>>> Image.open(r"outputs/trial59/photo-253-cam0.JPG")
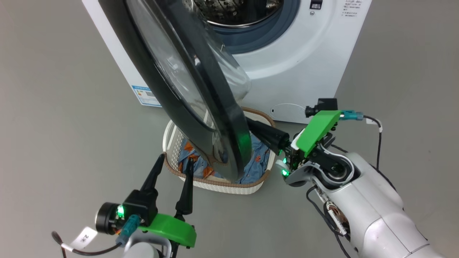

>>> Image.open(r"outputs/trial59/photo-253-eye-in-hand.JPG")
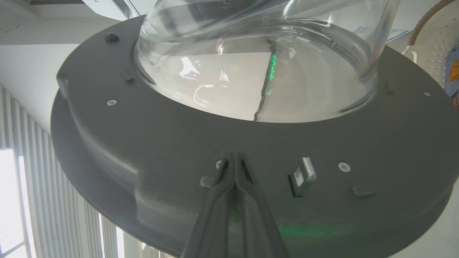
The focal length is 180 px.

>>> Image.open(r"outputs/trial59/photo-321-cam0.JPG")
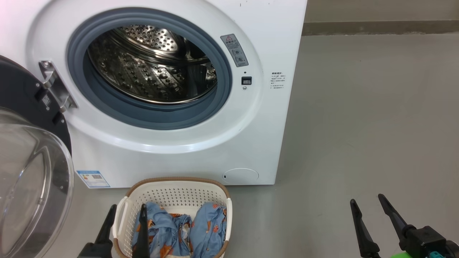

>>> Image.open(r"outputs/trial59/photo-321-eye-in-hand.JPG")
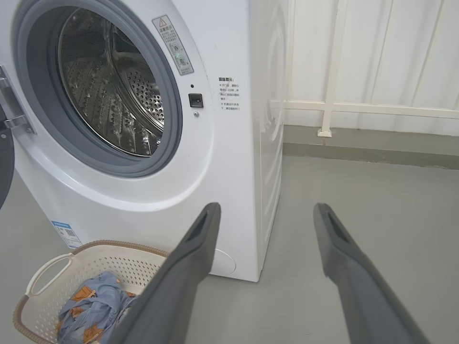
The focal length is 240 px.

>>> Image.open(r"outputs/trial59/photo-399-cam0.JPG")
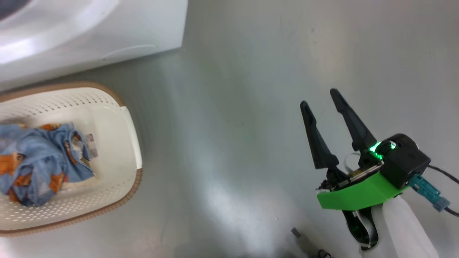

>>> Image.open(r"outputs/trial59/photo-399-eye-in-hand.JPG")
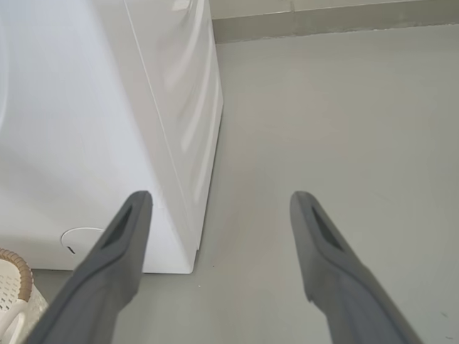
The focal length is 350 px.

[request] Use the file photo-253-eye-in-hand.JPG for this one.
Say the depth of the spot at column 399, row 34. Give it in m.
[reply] 0.437 m
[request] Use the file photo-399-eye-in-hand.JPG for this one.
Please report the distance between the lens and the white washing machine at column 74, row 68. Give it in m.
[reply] 0.245 m
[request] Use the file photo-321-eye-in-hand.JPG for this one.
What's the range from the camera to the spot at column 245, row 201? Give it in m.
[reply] 0.433 m
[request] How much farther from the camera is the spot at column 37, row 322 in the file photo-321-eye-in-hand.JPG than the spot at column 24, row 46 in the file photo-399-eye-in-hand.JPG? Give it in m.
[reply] 0.234 m
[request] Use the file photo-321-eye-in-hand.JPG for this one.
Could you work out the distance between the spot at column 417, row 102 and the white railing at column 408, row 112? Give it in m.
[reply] 0.062 m
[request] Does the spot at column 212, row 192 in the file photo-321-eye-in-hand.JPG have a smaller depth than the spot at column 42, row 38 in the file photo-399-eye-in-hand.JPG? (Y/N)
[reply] N
